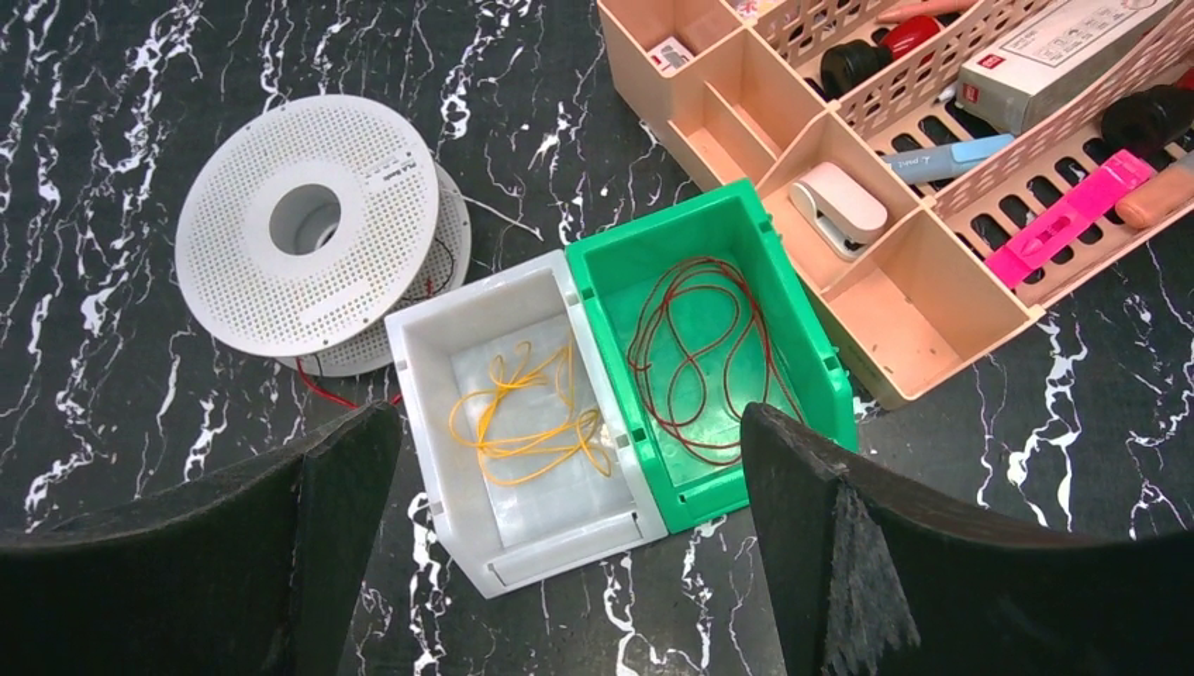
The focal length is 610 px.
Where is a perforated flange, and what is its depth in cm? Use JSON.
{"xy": [313, 197], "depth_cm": 44.7}
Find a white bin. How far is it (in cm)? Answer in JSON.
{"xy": [586, 528], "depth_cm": 36.5}
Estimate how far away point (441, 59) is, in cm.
52.5
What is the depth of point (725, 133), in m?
0.425
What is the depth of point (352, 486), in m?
0.120
